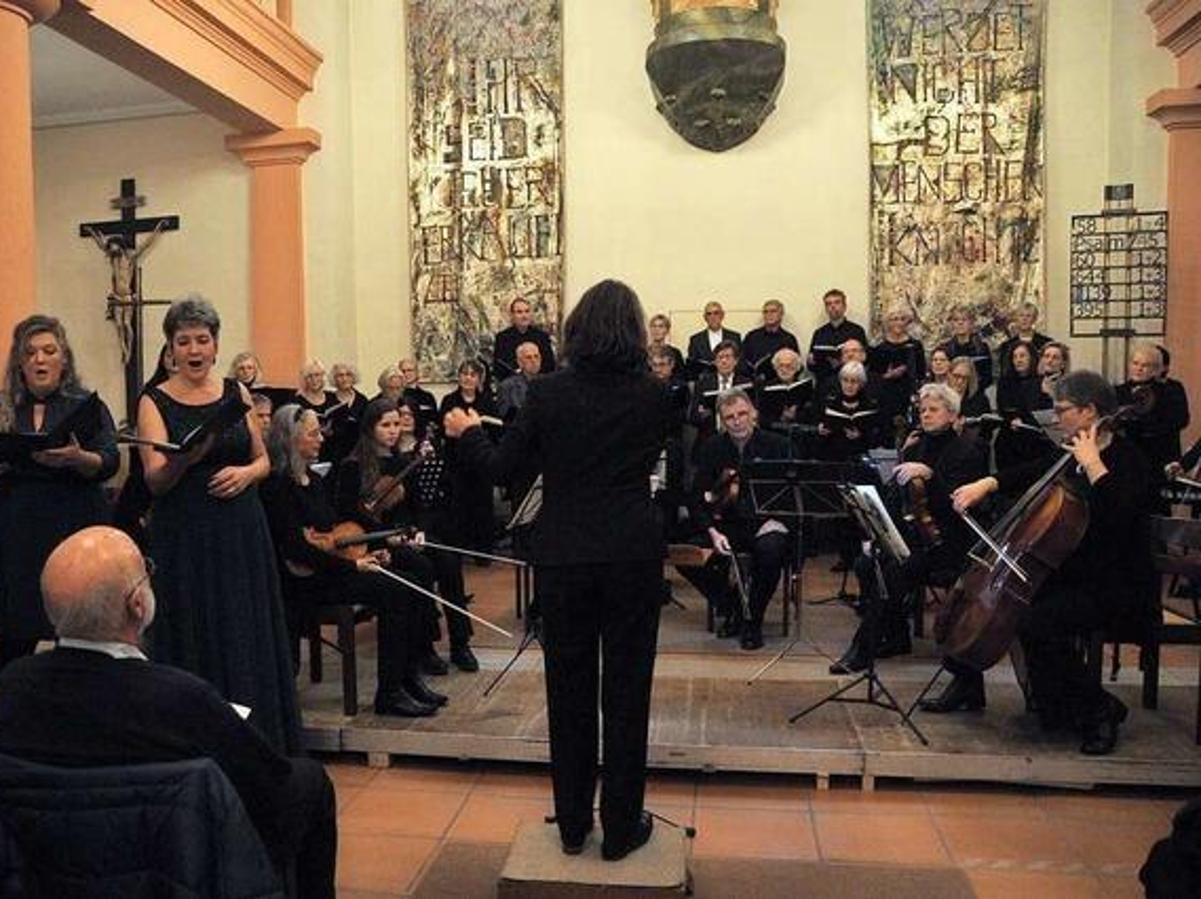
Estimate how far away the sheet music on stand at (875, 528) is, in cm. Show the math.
Opposite edges: (855, 484), (899, 563)
Physical span ≈ 33.8 cm
Span in pixels = √((899 - 855)² + (563 - 484)²) = 90 px
Focal length ≈ 1160 px
Depth = focal length · physical span / span in pixels = 1160 · 33.8 / 90 = 435.6 cm
